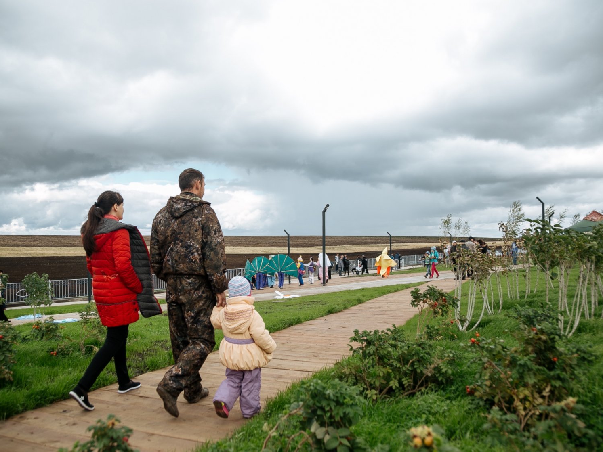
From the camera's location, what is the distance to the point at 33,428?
3.43 metres

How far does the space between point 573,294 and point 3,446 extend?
9.45 metres

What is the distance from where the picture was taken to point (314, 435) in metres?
2.39

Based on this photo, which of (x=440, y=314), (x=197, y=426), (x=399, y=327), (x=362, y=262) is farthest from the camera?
(x=362, y=262)

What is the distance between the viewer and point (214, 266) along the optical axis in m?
3.74

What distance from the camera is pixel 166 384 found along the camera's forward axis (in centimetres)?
358

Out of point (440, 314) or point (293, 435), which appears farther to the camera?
point (440, 314)

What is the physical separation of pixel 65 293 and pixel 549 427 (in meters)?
24.5

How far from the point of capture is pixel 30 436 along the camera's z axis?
3274 millimetres

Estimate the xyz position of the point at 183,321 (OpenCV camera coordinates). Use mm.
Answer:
(-1065, 861, 3885)

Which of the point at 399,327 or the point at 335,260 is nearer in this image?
the point at 399,327

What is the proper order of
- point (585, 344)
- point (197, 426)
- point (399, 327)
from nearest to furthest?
point (197, 426) < point (585, 344) < point (399, 327)

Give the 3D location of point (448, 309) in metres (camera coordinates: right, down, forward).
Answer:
(2.00, 1.14, 5.85)

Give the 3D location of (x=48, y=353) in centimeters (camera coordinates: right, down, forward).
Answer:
(-317, 160, 543)

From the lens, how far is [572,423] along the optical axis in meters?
2.21

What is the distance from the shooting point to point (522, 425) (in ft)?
9.36

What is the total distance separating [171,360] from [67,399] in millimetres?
1545

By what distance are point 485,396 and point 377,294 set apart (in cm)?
1092

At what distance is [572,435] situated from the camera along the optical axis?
2744 mm

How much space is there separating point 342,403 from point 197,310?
1730 mm

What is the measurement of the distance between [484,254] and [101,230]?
605 cm

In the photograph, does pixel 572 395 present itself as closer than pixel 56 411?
Yes

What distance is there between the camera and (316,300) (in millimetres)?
14112
